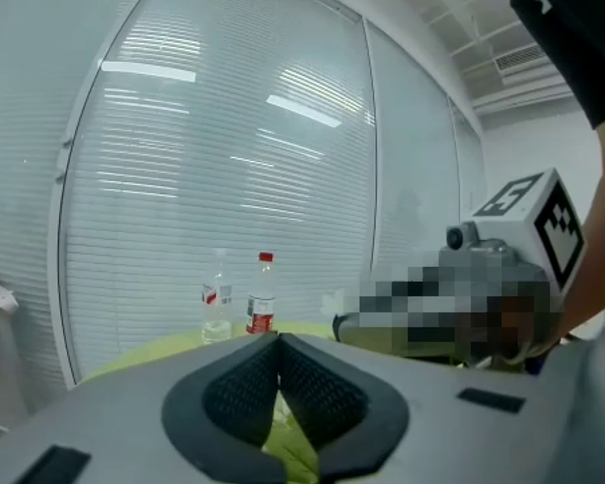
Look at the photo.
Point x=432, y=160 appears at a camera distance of 46.6 in.
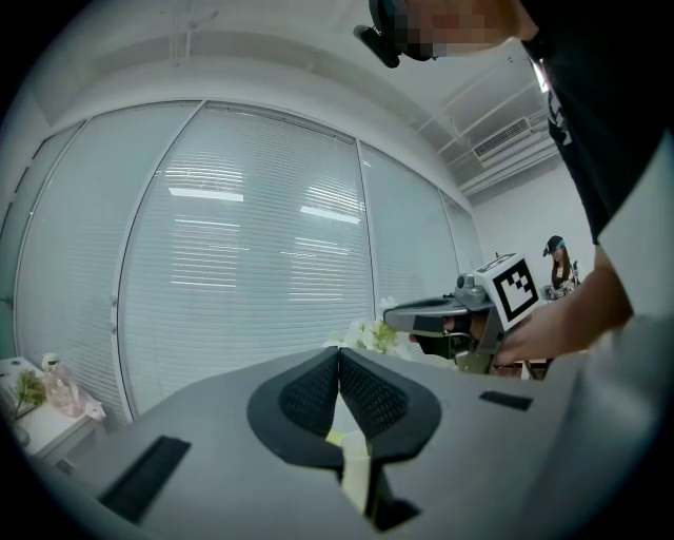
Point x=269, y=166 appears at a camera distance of 26.8 in.
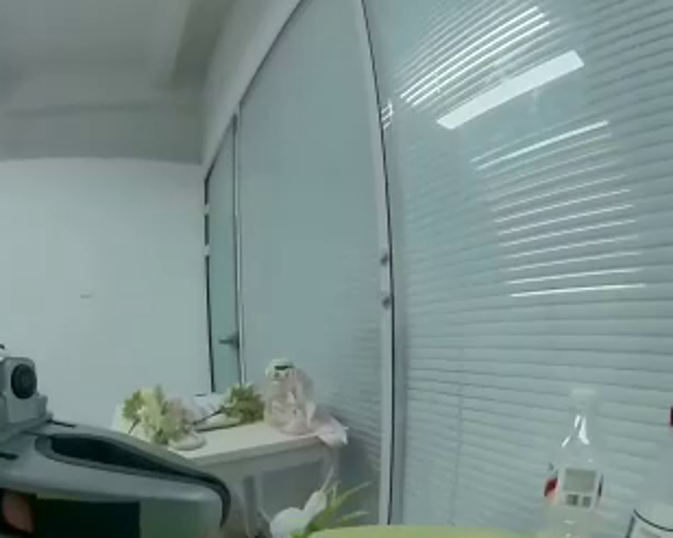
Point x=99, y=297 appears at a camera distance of 81.7 in.
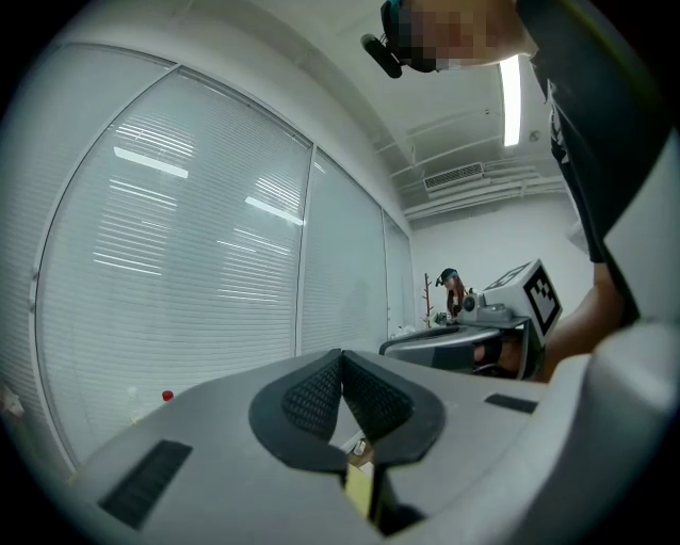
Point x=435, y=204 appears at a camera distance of 88.8 in.
